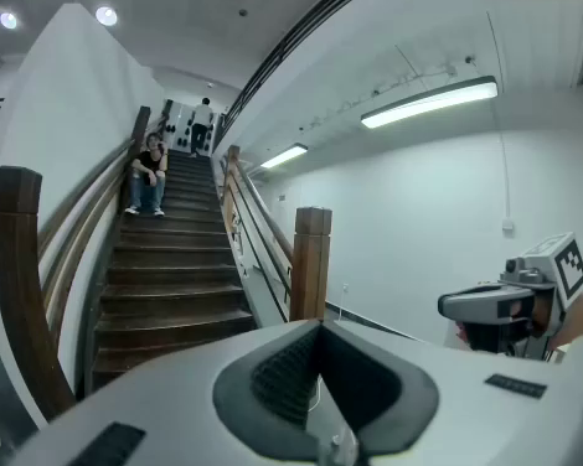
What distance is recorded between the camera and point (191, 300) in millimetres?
1411

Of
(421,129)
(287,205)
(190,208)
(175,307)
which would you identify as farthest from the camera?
(287,205)

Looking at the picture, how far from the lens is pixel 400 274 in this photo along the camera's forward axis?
1.765 meters

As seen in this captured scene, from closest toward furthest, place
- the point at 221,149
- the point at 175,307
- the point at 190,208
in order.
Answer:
the point at 175,307
the point at 190,208
the point at 221,149

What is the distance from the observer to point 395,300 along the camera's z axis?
1.784m

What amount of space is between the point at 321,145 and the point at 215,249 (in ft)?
7.212

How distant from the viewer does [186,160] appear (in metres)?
3.216

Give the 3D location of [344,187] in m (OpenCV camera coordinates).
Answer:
(0.720, -0.629, 2.456)

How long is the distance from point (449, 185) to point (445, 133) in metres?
0.566

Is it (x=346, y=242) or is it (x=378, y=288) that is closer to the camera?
(x=378, y=288)

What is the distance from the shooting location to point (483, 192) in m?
1.116

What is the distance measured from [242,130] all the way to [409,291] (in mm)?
2689

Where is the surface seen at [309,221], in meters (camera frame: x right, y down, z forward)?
(0.095, -0.063, 0.985)

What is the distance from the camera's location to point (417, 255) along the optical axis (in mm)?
1625

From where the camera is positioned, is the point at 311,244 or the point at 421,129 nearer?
the point at 311,244

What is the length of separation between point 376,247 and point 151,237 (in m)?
2.369

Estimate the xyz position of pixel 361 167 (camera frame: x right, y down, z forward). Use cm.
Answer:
(89.9, -85.4, 223.3)

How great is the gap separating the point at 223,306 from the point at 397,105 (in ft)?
7.336

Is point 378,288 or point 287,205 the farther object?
point 287,205

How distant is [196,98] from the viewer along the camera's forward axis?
4.014 meters

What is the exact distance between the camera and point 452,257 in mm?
1341

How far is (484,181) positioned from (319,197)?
2.147 m

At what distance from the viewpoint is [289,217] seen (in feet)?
11.449
